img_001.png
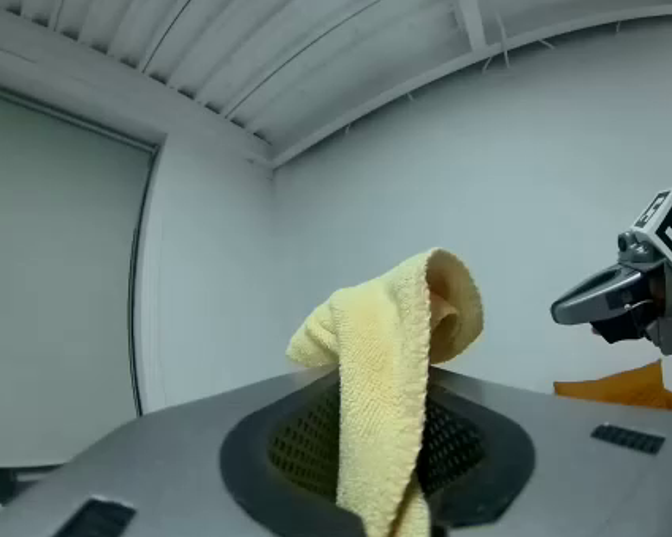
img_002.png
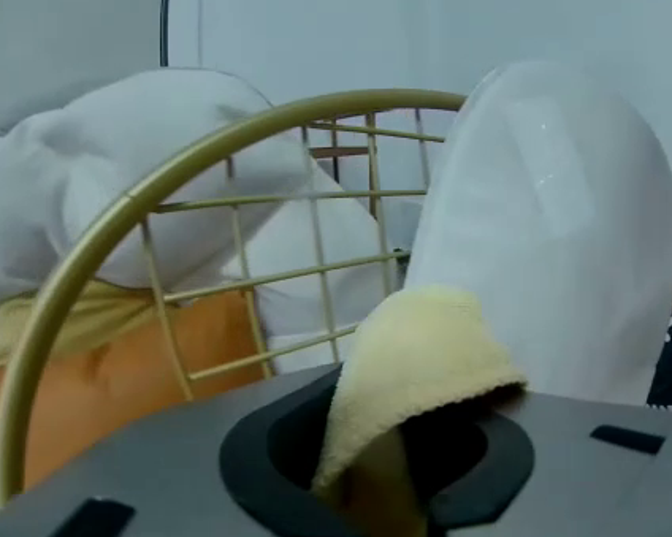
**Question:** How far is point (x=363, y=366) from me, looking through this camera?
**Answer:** 0.09 metres

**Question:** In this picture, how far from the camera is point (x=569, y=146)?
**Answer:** 0.12 metres

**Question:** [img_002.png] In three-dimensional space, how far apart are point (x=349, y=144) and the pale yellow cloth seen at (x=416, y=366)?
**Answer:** 1.04 metres

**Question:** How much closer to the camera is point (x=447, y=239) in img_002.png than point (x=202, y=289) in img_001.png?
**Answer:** 1.38 metres

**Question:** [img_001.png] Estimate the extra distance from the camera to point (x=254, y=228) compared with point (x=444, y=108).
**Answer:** 0.62 metres

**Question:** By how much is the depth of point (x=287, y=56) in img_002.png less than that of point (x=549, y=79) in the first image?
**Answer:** 0.23 metres

